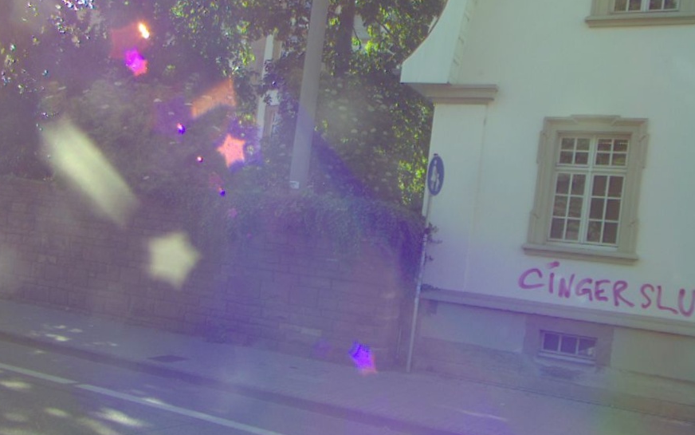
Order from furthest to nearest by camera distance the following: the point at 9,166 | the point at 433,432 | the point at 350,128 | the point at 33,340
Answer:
the point at 350,128 > the point at 9,166 > the point at 33,340 > the point at 433,432

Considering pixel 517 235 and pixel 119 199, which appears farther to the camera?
pixel 119 199

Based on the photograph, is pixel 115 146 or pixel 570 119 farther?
pixel 115 146

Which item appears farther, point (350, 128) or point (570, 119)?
point (350, 128)

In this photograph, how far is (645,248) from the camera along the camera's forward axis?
11432mm

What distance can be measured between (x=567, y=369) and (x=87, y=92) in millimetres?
11868

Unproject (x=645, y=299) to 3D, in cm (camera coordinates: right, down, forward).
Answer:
(410, 111, 1136)

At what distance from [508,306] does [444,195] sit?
6.36 ft

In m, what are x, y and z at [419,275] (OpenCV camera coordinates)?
(1.10, 0.90, 12.56)

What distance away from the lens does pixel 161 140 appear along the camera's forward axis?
573 inches

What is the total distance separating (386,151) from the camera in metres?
18.8

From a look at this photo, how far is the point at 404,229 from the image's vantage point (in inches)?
477

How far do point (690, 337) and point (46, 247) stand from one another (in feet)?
36.5

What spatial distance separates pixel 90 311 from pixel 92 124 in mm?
3397

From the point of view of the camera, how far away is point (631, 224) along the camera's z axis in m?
11.5

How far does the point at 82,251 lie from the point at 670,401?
33.1 ft

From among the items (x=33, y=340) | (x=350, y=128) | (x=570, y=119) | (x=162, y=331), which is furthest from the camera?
(x=350, y=128)

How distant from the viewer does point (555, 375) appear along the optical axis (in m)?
11.6

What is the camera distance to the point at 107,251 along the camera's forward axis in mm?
14150

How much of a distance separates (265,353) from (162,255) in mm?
2812

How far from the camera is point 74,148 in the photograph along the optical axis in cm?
1442

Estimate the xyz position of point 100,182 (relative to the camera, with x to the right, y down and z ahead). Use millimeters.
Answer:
(-4457, -608, 13847)

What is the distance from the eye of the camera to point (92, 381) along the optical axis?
8.72 meters
